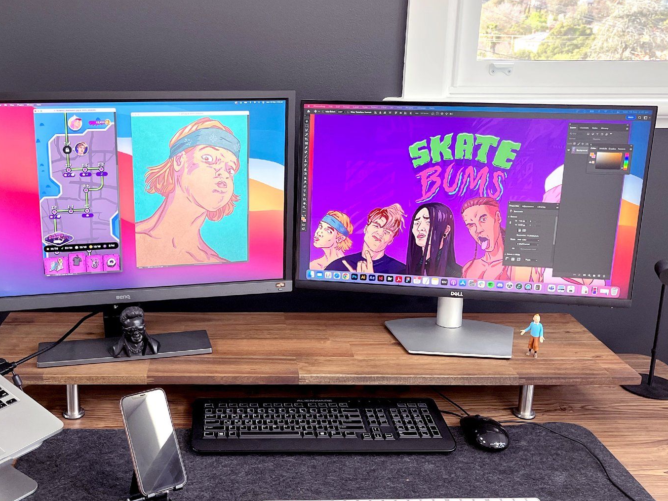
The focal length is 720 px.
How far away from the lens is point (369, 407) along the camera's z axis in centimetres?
131

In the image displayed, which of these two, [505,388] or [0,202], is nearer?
[0,202]

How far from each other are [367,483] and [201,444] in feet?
0.92

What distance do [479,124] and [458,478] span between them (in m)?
0.61

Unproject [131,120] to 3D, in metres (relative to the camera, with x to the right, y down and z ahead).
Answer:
(-0.36, -0.23, 1.24)

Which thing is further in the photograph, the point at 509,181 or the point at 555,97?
the point at 555,97

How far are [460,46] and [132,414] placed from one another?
1035 mm

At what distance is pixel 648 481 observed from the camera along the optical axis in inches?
46.9

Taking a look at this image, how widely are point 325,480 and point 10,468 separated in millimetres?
498

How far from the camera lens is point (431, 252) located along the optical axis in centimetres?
137

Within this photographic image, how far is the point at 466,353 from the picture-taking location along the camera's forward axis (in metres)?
1.36

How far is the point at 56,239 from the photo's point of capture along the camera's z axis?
4.10ft

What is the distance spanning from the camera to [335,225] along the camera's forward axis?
1.38 metres

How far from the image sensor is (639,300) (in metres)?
1.76

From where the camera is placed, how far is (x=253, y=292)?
4.56ft

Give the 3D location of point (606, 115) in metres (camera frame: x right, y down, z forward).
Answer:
(0.48, -0.24, 1.30)

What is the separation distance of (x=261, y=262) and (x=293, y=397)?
263mm

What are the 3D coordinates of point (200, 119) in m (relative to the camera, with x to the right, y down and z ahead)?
(-0.24, -0.24, 1.27)

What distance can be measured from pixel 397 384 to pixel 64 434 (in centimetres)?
60

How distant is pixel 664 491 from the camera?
45.9 inches

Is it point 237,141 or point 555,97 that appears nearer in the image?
point 237,141
